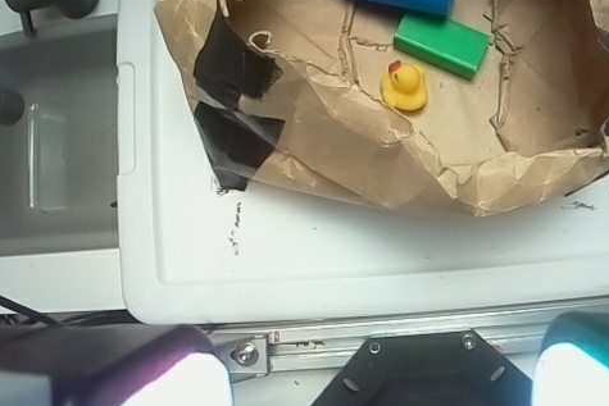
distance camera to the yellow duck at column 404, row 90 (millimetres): 281
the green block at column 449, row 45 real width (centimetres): 3.2
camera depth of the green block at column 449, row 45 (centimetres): 28.8
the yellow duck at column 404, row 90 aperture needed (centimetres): 3.0
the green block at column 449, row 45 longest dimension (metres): 0.060
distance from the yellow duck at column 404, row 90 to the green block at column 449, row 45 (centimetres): 4.6
